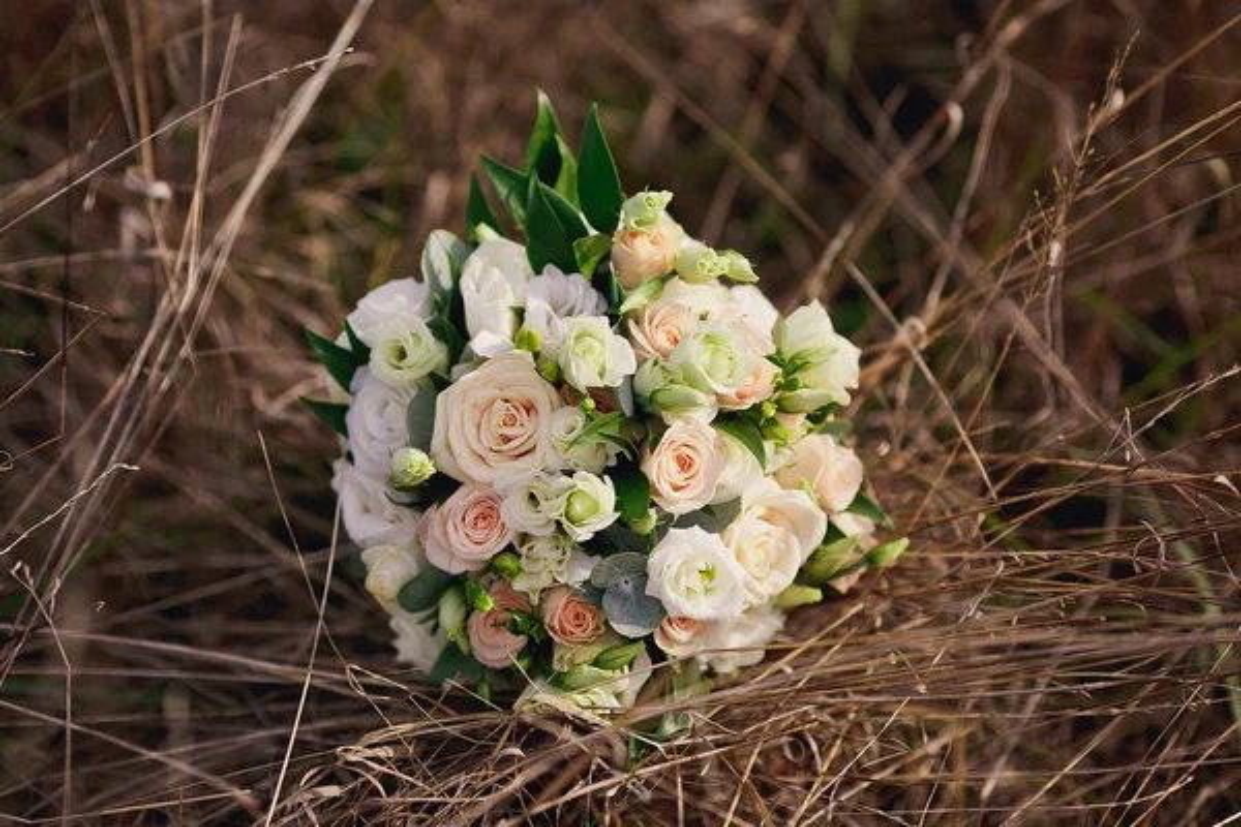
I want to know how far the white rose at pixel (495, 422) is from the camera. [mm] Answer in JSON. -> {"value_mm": 807}
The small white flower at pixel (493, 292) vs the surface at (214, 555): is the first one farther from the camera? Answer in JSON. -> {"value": false}
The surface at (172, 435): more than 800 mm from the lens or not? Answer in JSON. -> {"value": true}
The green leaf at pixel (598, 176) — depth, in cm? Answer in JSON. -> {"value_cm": 87.3}
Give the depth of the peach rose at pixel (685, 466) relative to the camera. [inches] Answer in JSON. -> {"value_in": 32.0}
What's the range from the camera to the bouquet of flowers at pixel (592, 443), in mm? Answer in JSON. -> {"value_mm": 812}
